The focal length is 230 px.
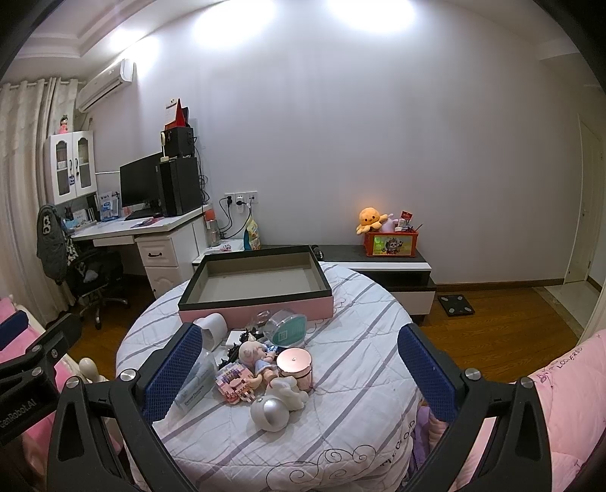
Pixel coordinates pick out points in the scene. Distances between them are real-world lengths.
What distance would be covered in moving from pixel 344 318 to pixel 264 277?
0.795ft

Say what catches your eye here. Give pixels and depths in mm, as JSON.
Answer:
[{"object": "striped quilted cover", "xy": [341, 397], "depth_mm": 261}, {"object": "toy box", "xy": [392, 244], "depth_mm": 1358}]

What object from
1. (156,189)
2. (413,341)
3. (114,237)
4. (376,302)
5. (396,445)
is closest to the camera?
(413,341)

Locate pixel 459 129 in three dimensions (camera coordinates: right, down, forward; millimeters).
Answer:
(1134, -916, 1160)

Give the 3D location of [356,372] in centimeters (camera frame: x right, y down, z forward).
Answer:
(8.2, 15.9, 29.6)

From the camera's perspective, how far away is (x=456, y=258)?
1.535 metres

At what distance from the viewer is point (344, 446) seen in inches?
7.72

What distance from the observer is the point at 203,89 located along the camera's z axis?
4.180 ft

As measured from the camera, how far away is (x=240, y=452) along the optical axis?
0.188m

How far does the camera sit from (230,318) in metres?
0.392

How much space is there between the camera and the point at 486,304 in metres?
1.416

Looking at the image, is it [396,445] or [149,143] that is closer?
[396,445]

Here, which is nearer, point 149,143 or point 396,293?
point 396,293

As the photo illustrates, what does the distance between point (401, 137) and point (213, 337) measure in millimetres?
1544

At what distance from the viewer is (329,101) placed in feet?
4.093

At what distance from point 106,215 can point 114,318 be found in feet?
3.397

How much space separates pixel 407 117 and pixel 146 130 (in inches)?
79.20

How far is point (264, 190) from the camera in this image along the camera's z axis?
154.4 centimetres
